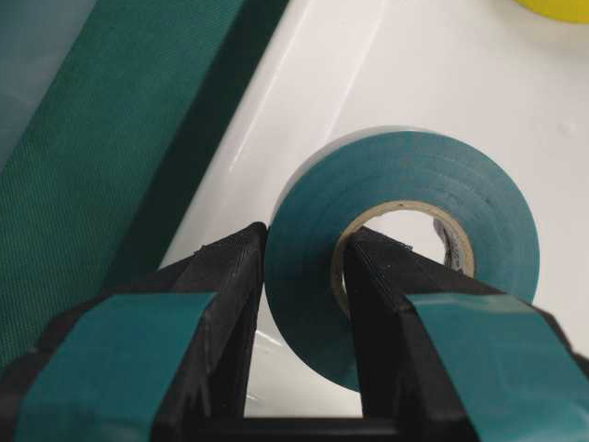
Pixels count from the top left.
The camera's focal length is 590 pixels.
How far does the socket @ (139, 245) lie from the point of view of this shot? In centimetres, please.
This photo doesn't show any socket.
At which pixel can you see a teal roll, and how far away, in centimetres?
(429, 171), 13.6 cm
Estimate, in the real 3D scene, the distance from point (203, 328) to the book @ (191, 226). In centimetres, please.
There isn't a book in this view.
